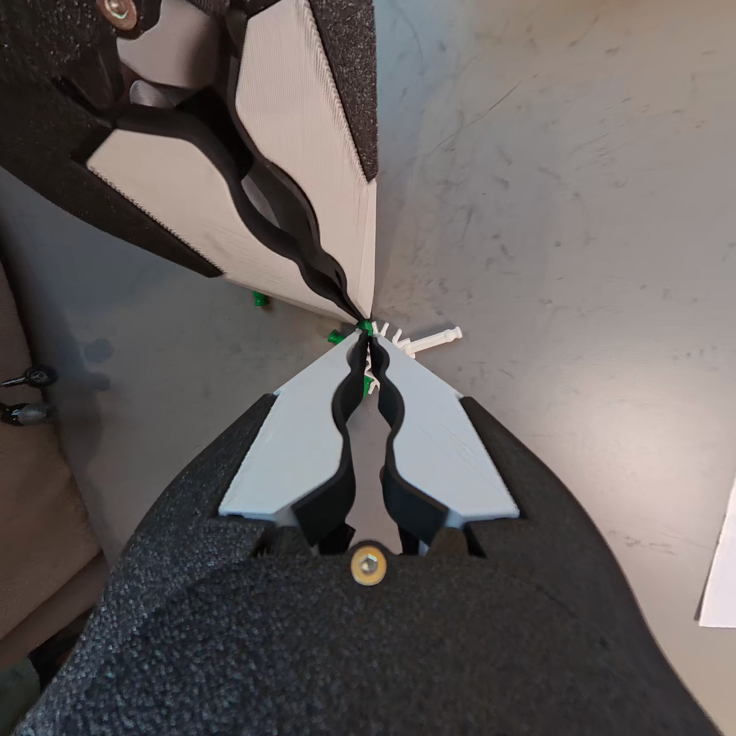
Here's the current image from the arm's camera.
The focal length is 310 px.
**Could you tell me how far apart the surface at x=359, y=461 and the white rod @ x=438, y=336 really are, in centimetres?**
8.6

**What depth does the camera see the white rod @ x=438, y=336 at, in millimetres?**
153

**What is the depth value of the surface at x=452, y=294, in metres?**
0.150

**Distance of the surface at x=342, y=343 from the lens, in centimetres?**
12.3

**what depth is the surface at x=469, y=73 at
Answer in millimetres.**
126

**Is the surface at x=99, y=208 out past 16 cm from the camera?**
Nope.

